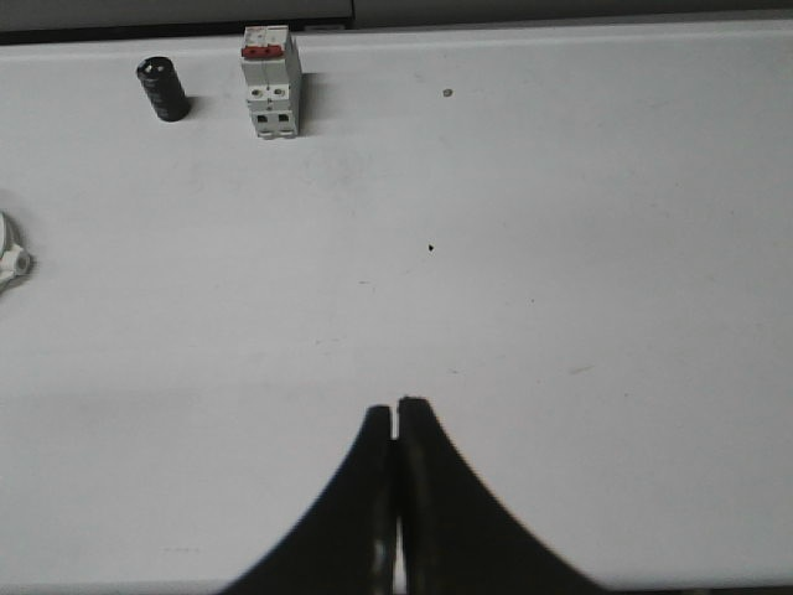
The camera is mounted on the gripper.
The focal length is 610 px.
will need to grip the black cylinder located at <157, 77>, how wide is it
27 millimetres.
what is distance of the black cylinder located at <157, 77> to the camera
501 millimetres.
